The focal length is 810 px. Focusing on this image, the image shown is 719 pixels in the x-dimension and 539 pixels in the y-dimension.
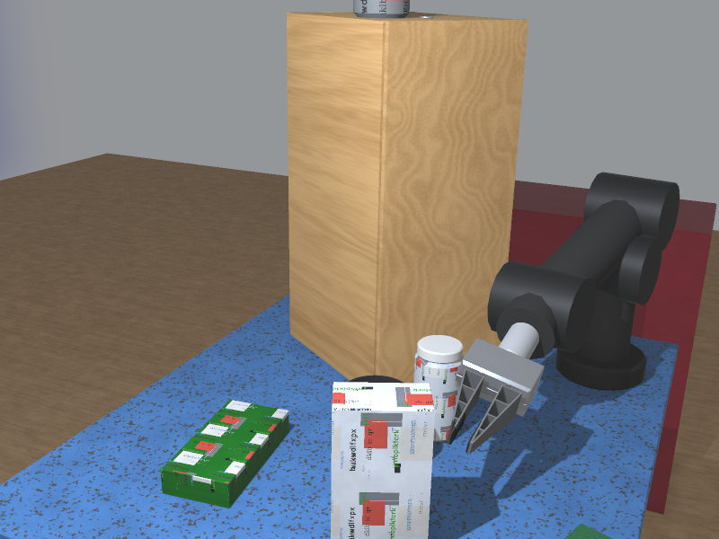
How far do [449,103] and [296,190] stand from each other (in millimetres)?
311

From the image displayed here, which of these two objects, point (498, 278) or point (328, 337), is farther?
point (328, 337)

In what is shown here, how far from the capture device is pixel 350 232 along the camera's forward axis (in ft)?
3.79

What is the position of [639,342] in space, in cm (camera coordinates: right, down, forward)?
(47.8, 12.5, 137.9)

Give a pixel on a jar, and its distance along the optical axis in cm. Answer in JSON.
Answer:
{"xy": [440, 375], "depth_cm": 102.8}

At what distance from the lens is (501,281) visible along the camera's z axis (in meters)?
1.08

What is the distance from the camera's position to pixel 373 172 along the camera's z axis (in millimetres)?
1076

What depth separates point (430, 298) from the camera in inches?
46.00

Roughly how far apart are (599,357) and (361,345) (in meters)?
0.36

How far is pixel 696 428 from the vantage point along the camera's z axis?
2733 mm

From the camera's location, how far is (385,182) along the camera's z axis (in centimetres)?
106.4

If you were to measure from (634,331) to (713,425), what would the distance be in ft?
2.78

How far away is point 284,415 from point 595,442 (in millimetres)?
415

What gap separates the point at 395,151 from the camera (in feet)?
3.47

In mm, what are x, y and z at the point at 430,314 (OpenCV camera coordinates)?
(104, 66, 1178)

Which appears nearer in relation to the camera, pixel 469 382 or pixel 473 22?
pixel 469 382

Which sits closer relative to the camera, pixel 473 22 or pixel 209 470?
pixel 209 470

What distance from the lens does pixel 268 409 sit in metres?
1.07
